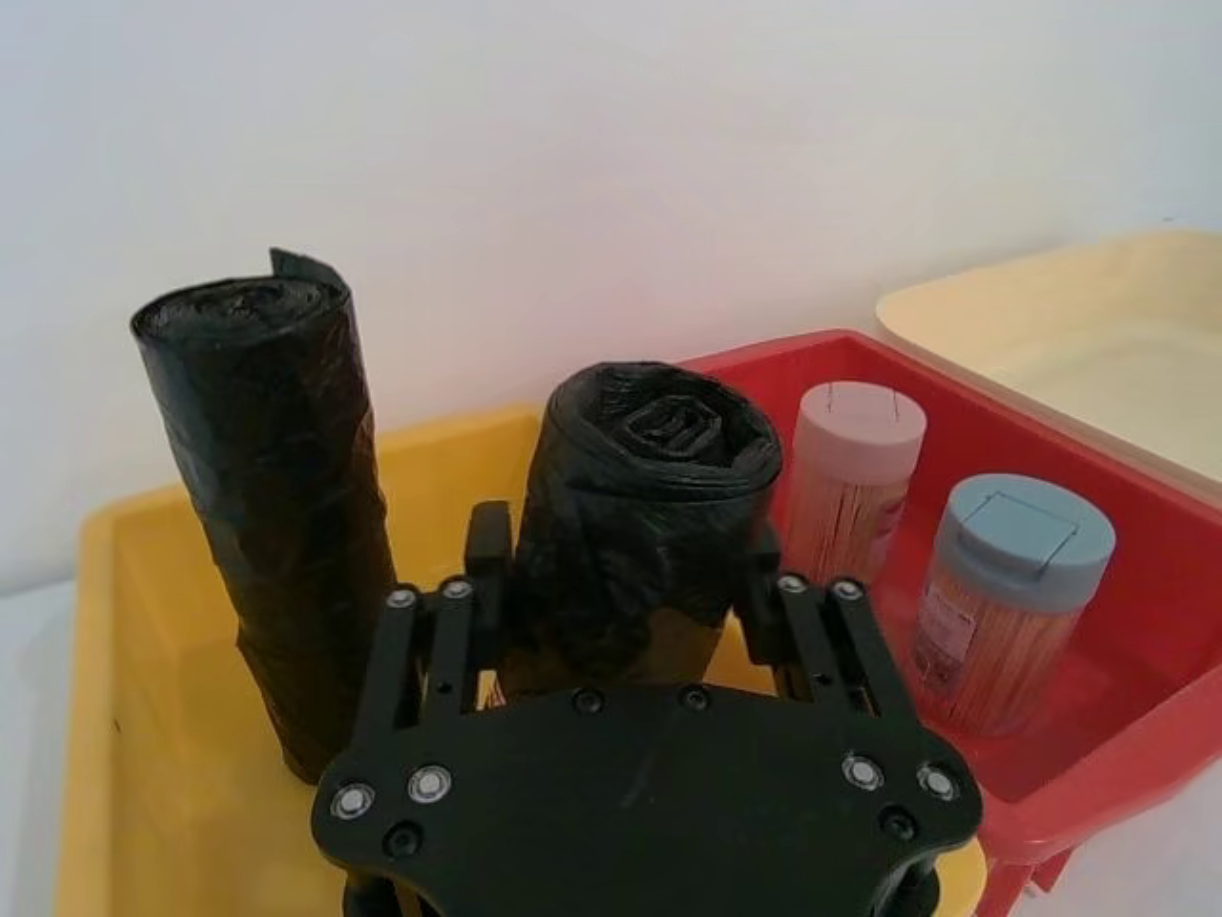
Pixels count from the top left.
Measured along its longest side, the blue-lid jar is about 8.8cm.
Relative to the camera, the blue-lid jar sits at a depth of 23.3cm.
